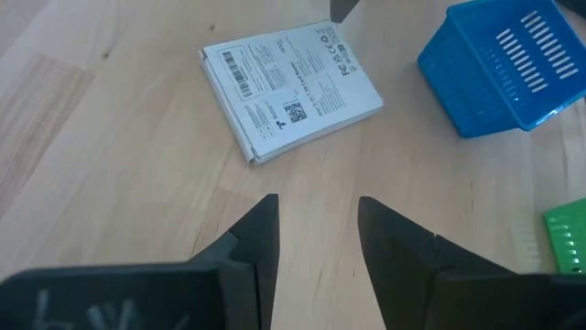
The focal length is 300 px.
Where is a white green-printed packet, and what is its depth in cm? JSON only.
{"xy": [292, 90], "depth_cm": 21.3}
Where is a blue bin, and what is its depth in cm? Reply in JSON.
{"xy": [499, 63], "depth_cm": 32.5}
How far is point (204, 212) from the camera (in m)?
0.183
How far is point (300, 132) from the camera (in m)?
0.206
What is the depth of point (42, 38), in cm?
18.3
